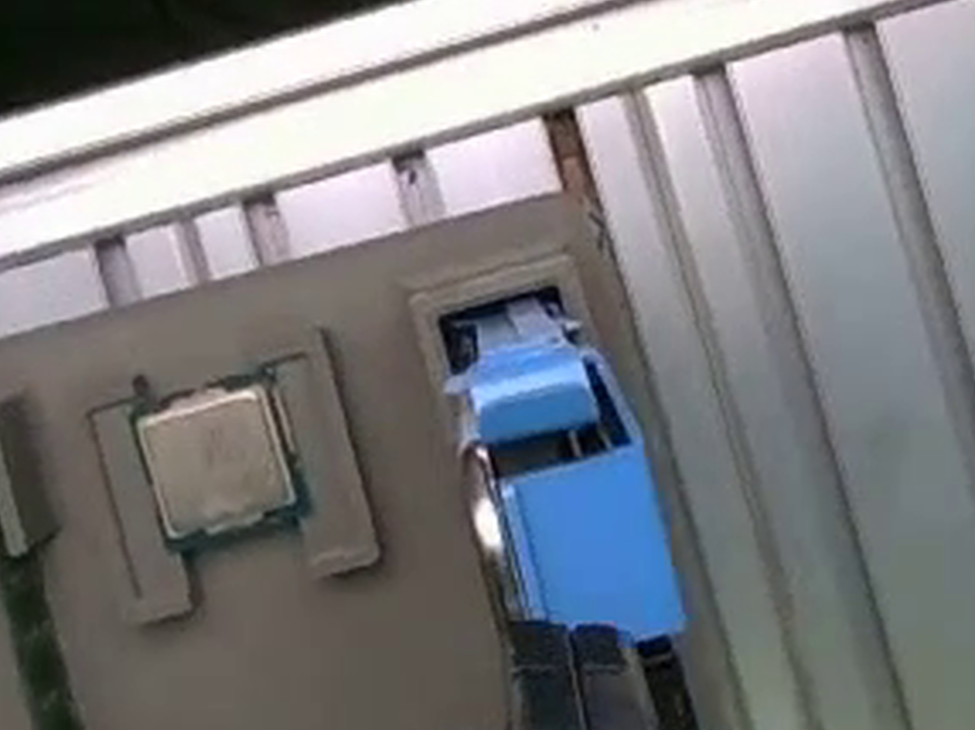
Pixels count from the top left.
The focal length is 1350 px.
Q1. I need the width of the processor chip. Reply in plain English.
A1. The span of the processor chip from edge to edge is 3.3cm.

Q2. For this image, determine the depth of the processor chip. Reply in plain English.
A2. Relative to the camera, the processor chip sits at a depth of 32.5cm.

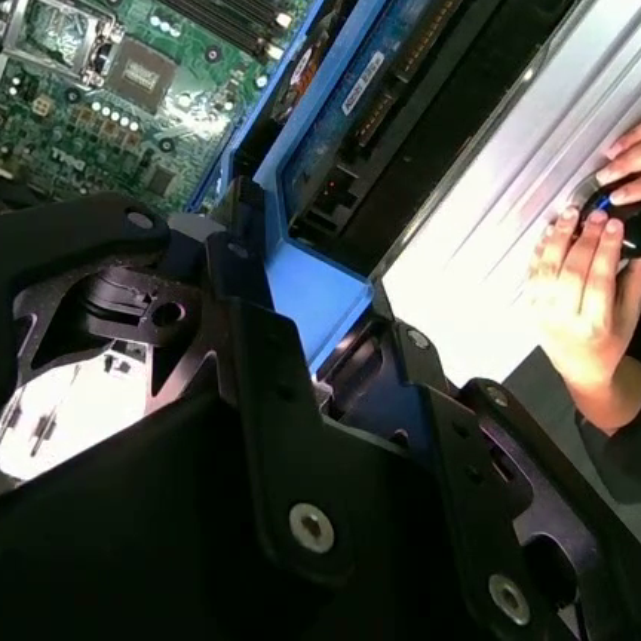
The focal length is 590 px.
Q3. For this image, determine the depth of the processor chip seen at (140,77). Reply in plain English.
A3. Relative to the camera, the processor chip seen at (140,77) sits at a depth of 41.6cm.

